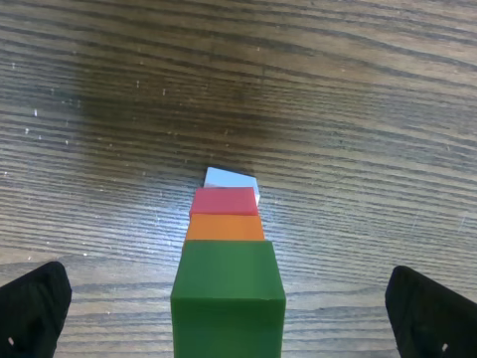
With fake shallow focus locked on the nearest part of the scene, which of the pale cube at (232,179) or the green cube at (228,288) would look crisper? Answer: the green cube
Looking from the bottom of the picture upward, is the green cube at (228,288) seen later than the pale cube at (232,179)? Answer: no
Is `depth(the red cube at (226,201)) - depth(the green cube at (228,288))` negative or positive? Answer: positive
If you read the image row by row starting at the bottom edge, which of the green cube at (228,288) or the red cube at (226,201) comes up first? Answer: the green cube
